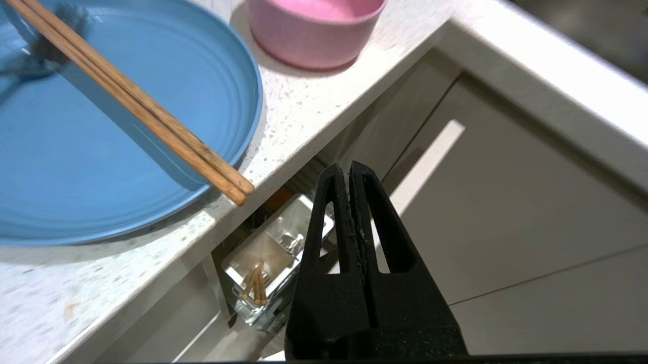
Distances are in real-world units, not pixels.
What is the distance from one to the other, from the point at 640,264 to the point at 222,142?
22.47 inches

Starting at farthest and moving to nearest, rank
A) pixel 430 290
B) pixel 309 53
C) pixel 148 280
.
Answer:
pixel 309 53 > pixel 148 280 > pixel 430 290

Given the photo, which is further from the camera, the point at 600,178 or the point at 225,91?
the point at 600,178

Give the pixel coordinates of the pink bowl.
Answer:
(313,25)

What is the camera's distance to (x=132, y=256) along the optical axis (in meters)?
0.196

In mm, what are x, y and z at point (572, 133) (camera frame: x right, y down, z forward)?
(289, -62, 376)

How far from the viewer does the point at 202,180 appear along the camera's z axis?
21.8cm

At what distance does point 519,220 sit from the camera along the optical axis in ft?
1.714

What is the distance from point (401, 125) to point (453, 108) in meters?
0.095

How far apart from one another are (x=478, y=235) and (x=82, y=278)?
59.3 cm

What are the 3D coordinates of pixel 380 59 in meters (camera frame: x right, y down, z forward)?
(0.061, -0.133, 0.342)

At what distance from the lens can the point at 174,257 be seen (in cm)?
20.2

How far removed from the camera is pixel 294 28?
0.858 ft

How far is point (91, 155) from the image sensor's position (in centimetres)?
22.1

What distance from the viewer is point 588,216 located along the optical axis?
447mm

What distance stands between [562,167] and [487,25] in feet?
0.680

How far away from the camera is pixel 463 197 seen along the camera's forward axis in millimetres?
560
